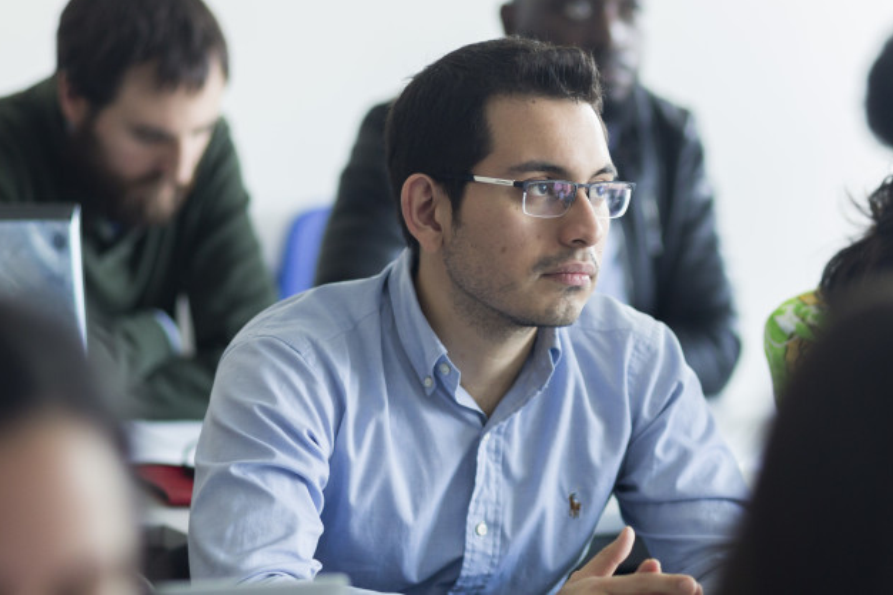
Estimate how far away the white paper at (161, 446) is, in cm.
317.6
